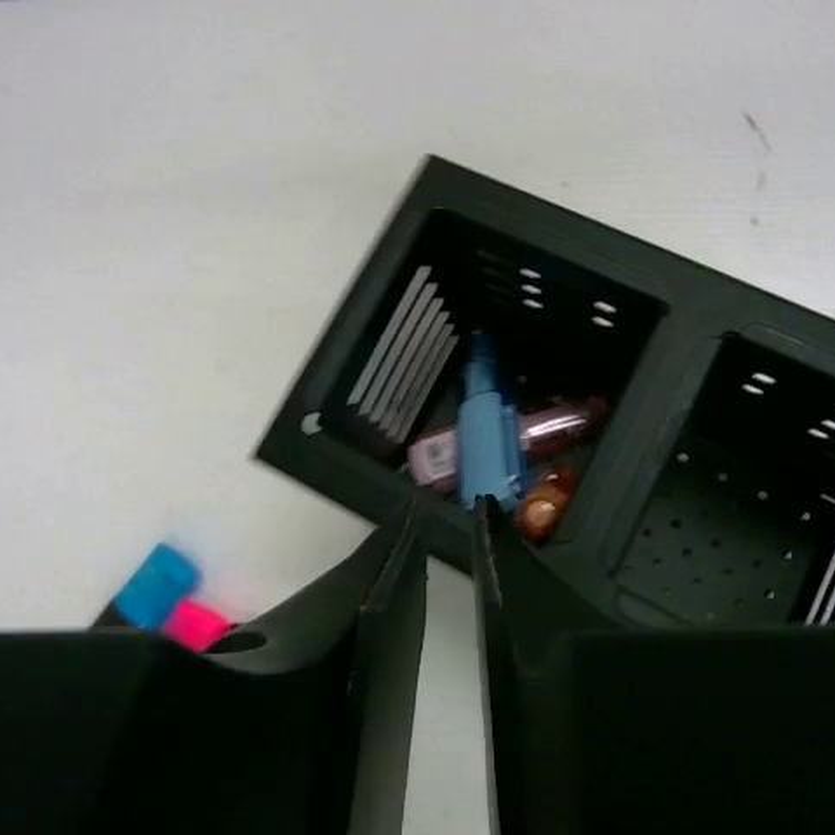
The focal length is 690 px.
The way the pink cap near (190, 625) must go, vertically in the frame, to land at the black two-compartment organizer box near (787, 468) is up.
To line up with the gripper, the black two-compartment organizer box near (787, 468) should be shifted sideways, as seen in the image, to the left.
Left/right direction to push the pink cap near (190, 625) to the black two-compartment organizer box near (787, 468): right.
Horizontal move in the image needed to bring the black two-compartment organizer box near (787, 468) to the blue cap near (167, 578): left.
